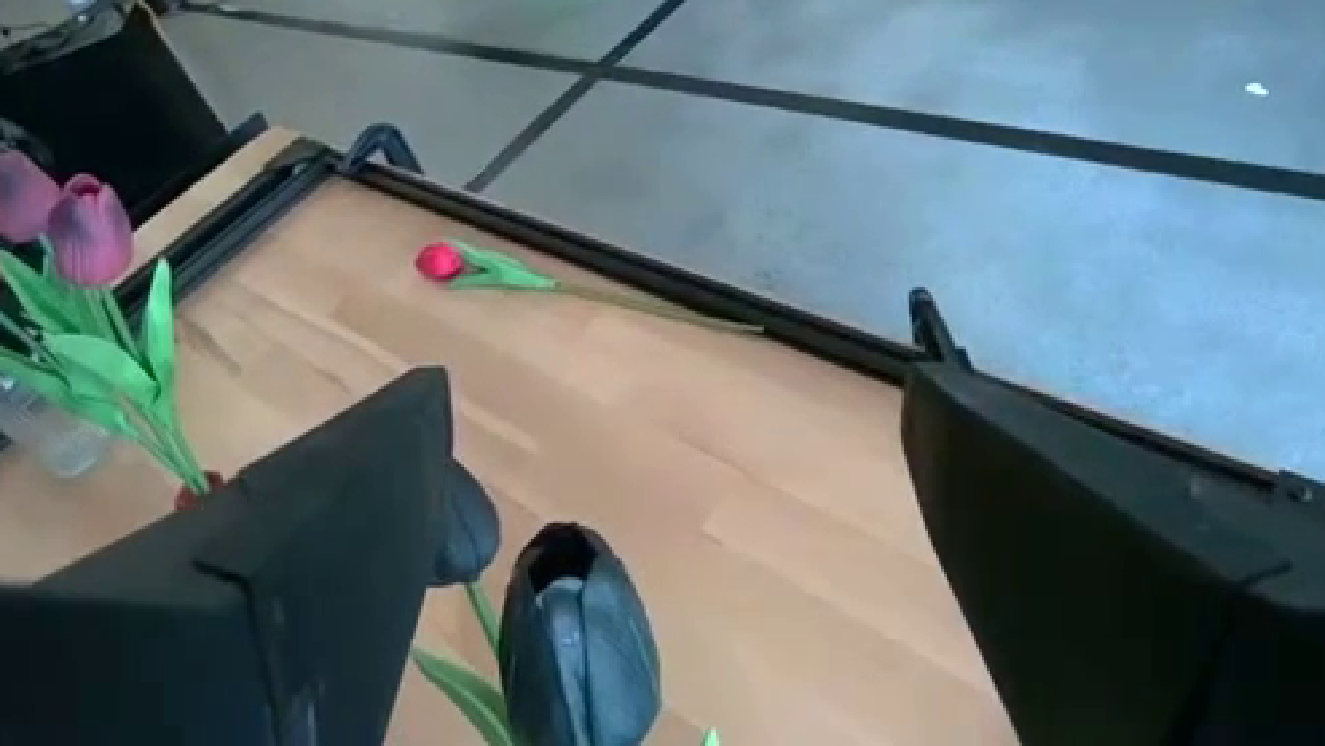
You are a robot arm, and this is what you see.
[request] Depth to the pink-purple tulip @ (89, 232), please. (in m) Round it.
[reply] Roughly 0.36 meters.
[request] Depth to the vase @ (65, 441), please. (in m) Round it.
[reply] Roughly 0.74 meters.
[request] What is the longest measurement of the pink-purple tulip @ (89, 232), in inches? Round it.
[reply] Estimated 2 inches.
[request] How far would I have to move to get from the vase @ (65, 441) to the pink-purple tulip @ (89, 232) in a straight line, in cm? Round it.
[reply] Straight line: 48 centimeters.
